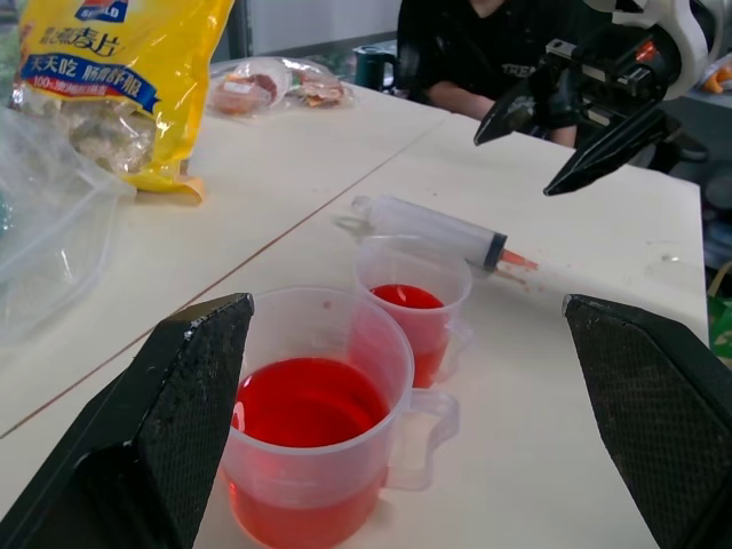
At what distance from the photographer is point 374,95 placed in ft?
2.550

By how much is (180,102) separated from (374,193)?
8.60 inches

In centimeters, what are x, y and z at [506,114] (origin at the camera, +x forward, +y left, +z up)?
(29.8, -9.4, 10.8)

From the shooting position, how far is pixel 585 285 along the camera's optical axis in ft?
1.393

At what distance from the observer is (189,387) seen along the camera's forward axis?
0.227ft

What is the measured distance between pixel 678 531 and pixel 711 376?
2.4 cm

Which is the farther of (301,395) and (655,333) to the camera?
(301,395)

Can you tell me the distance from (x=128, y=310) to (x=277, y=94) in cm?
44.3

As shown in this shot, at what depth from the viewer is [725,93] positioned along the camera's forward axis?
1.241 metres

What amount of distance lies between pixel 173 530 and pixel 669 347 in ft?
0.258

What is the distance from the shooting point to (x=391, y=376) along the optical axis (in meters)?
0.229

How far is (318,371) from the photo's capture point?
250mm

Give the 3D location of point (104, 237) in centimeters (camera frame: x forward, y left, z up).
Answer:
(39.3, 22.7, 3.5)

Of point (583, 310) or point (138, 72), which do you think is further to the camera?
point (138, 72)

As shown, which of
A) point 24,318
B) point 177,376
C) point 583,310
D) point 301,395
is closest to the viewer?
point 177,376

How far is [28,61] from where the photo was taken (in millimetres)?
426

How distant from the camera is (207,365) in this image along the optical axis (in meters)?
0.076

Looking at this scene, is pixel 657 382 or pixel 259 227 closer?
pixel 657 382

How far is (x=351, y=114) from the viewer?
69.6 cm

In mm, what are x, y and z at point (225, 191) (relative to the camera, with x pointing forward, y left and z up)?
(479, 146, 91)

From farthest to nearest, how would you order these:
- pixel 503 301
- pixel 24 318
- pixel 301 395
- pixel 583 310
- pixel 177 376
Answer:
pixel 503 301 → pixel 24 318 → pixel 301 395 → pixel 583 310 → pixel 177 376

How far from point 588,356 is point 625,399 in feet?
0.046

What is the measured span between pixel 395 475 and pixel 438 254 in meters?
0.147
